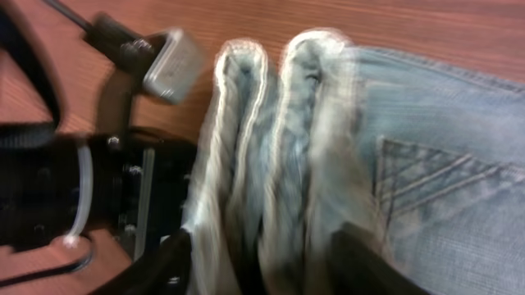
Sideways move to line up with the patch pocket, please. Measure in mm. right 128 millimetres
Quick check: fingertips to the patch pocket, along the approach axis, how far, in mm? 76 millimetres
